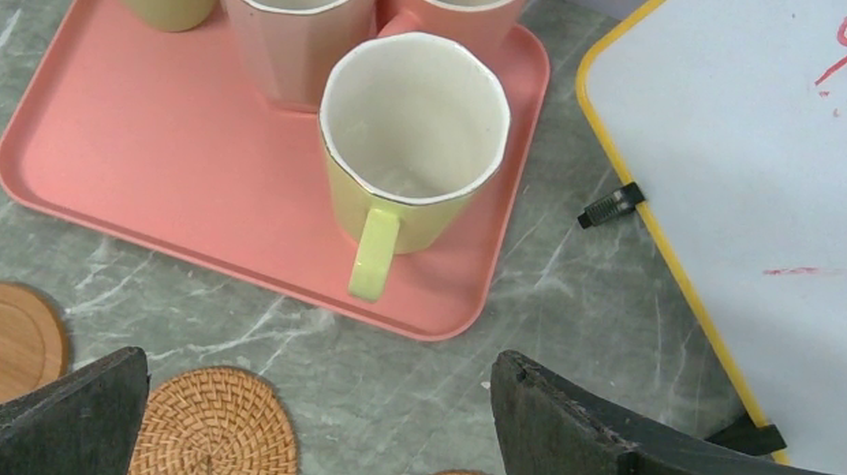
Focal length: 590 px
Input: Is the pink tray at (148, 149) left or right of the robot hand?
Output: Left.
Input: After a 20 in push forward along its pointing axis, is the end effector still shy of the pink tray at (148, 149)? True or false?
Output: False.
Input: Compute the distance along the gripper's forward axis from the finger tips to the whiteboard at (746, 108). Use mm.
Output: 179 mm.
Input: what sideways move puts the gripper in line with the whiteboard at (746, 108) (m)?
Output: Right 0.21 m.
